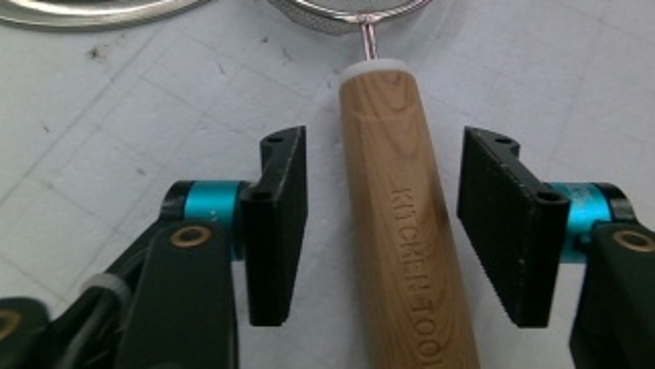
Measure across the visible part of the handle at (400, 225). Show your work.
Physical span ≈ 2.1 cm
Endpoints: (357, 233), (447, 218)
Span in the image = sqrt((447 - 357)^2 + (233 - 218)^2) = 91 px
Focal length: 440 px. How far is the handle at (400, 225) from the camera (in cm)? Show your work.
Depth = focal length * physical span / span in the image = 440 * 2.1 / 91 = 10.2 cm
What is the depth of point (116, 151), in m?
0.124
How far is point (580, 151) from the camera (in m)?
0.132
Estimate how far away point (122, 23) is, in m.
0.140
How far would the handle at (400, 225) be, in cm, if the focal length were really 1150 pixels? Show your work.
Depth = focal length * physical span / span in the image = 1150 * 2.1 / 91 = 26.5 cm
